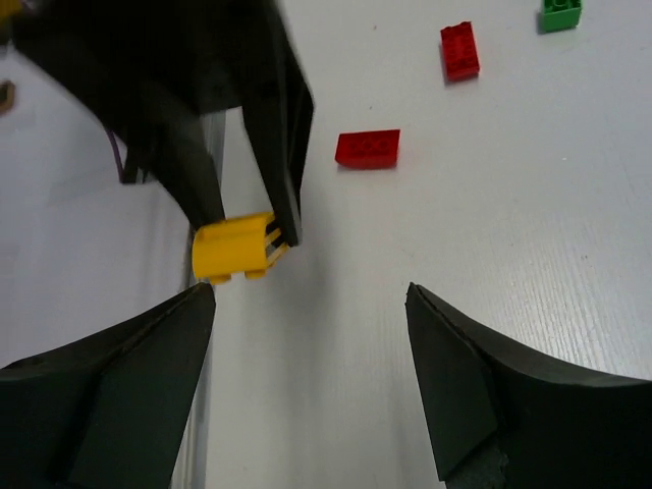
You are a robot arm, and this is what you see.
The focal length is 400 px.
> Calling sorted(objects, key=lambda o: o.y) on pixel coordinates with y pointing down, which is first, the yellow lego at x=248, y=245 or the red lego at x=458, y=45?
the red lego
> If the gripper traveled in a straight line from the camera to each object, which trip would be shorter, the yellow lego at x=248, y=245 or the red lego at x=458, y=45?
the yellow lego
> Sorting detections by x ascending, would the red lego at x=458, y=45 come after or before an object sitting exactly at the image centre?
after
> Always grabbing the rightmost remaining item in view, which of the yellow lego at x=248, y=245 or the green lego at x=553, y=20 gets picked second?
the yellow lego
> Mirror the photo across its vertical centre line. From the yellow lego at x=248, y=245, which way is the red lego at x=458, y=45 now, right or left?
left
